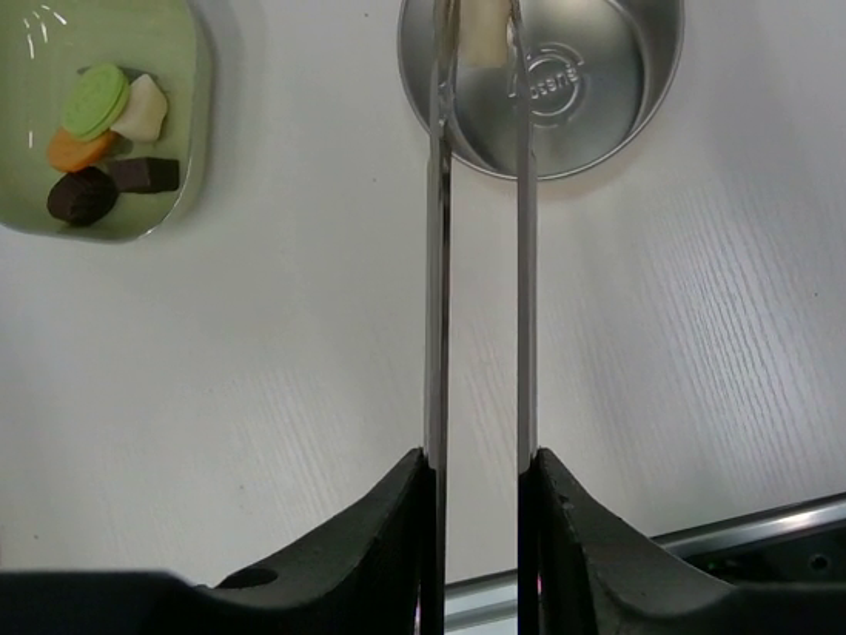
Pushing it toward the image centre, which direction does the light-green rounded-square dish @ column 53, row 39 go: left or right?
right
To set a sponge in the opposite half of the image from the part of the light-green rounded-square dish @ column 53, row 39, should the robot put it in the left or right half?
right
